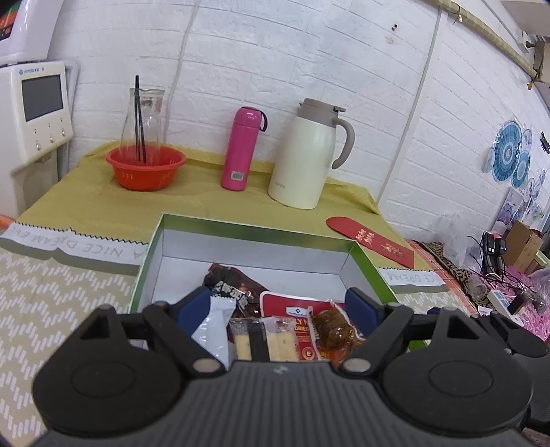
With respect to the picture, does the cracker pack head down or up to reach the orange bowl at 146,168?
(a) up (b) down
a
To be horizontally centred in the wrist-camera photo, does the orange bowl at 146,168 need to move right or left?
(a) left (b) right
b
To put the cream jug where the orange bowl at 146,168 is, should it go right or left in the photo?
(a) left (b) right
a
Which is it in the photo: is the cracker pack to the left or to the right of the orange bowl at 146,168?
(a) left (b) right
b
